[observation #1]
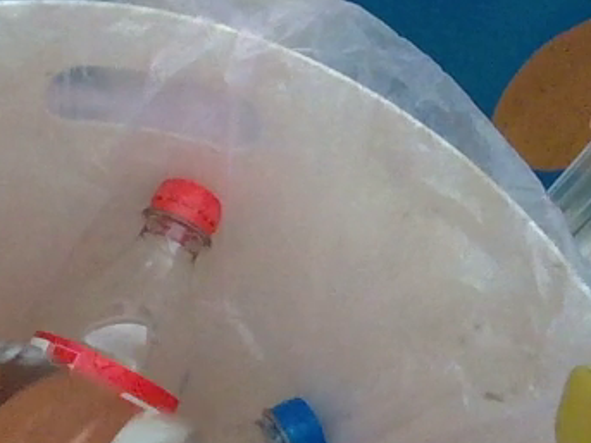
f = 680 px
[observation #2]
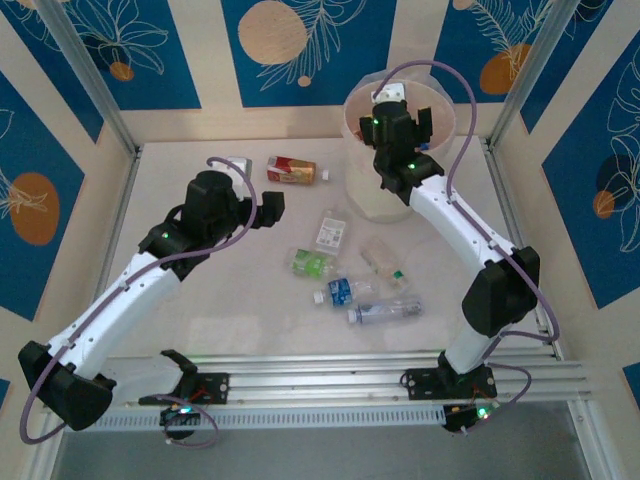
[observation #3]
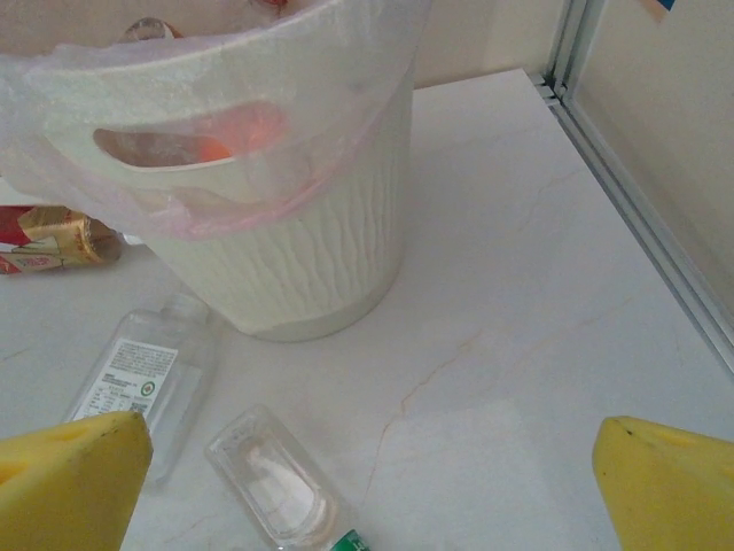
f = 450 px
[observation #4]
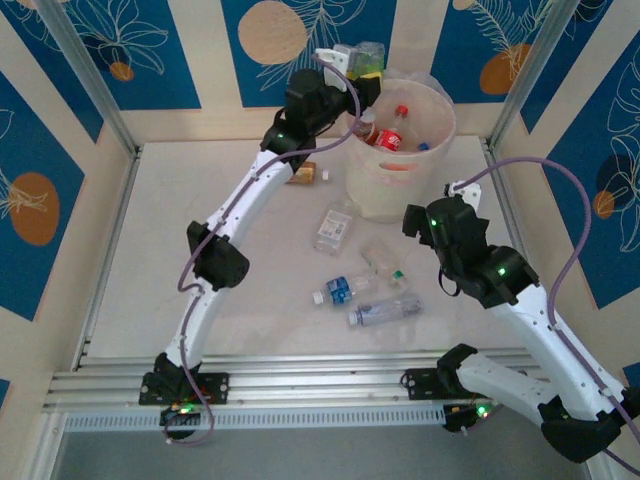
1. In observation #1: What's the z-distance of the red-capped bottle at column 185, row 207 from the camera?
The red-capped bottle at column 185, row 207 appears at a camera distance of 28.0 centimeters.
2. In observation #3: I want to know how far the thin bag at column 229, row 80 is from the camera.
The depth of the thin bag at column 229, row 80 is 17.9 centimeters.
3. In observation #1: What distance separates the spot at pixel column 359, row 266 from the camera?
In camera coordinates, the spot at pixel column 359, row 266 has a depth of 28.8 centimeters.
